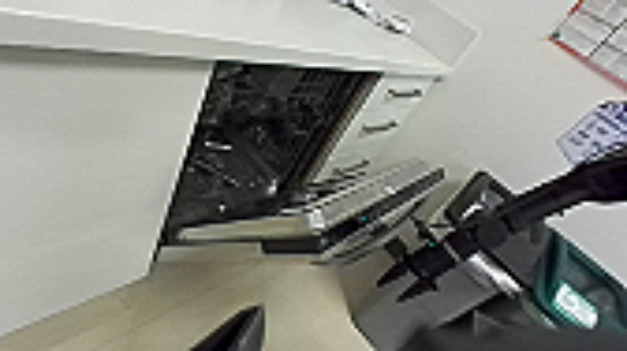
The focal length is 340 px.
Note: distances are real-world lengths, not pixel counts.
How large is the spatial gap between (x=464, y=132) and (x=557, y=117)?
1.003ft

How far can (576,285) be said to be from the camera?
0.94m

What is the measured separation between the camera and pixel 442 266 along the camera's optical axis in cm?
70.1

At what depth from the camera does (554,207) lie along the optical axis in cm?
62.2

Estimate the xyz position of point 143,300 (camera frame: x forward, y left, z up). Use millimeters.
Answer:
(1090, 547, -403)

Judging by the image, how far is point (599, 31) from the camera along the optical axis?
3.373 feet

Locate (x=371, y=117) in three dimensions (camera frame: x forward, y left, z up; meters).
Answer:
(1.131, -0.194, 0.194)

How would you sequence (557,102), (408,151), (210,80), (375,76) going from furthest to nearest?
(408,151), (557,102), (375,76), (210,80)

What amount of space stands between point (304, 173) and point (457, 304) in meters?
0.64

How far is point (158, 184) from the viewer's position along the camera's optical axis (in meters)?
0.71

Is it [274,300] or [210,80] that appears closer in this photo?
[210,80]

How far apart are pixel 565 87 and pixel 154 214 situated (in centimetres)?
131.2

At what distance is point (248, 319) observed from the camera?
11.2 centimetres

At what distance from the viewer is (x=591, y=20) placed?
1.03 metres

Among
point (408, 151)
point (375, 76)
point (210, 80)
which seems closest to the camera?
point (210, 80)

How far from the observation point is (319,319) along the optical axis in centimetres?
134.8

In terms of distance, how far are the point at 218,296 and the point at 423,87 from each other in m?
1.08

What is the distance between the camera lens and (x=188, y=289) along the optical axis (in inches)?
46.74

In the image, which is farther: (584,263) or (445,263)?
(584,263)

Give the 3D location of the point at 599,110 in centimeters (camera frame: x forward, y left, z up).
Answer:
(103.3, -87.4, 20.1)

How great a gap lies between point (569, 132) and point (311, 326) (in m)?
1.13

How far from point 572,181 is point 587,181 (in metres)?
0.02

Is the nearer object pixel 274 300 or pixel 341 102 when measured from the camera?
pixel 341 102
